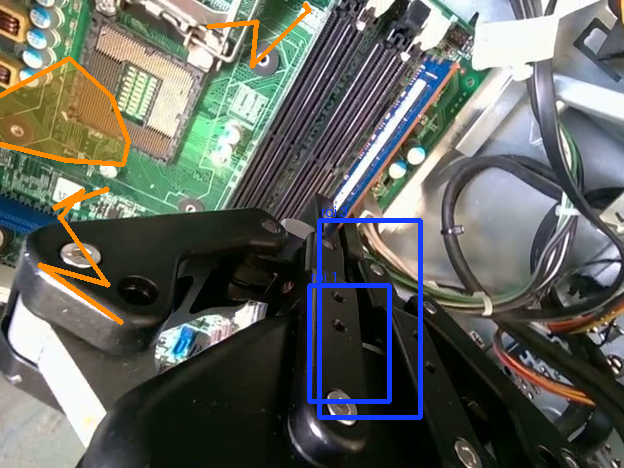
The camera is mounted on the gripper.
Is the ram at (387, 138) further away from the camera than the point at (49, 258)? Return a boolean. True
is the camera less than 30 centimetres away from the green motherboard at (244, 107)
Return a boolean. True
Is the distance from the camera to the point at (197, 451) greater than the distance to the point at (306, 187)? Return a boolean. False
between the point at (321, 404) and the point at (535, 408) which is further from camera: The point at (535, 408).
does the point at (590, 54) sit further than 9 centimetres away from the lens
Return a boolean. True
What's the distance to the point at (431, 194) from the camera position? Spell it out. Twenty centimetres.
